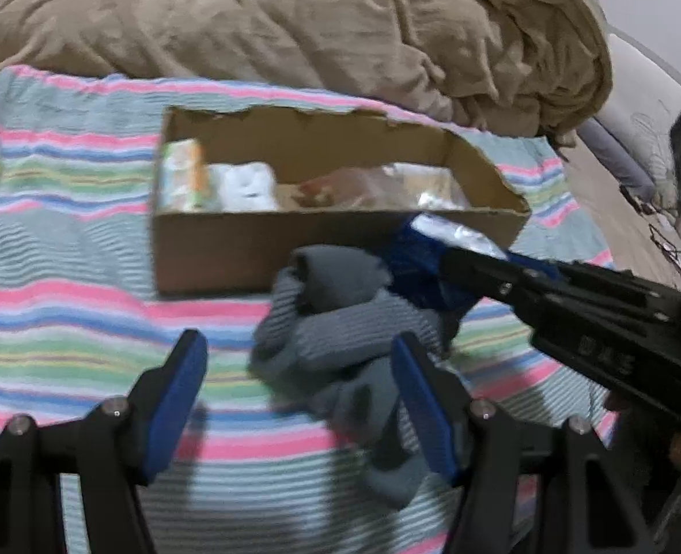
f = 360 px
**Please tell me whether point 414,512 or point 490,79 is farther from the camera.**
Checking point 414,512 against point 490,79, the farther from the camera turns out to be point 490,79.

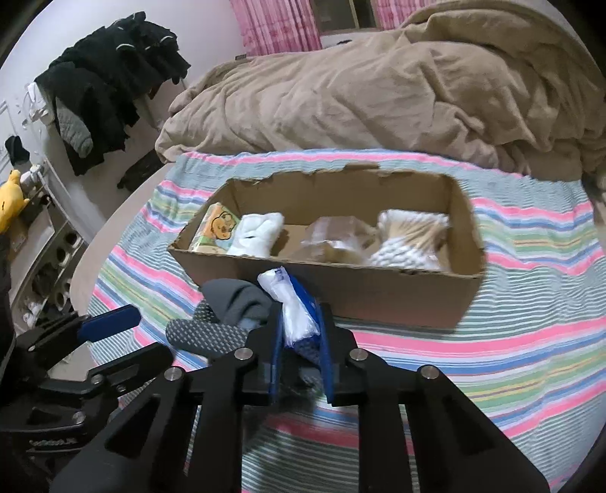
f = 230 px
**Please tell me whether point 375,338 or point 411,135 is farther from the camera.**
Checking point 375,338 against point 411,135, the farther from the camera turns out to be point 411,135.

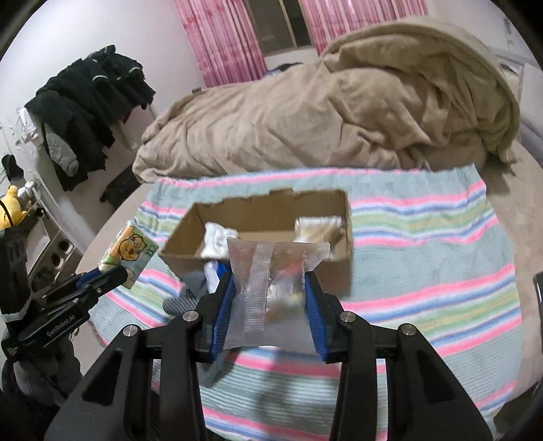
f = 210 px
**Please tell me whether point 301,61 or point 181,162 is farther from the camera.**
Checking point 301,61 against point 181,162, the farther from the camera turns out to be point 301,61.

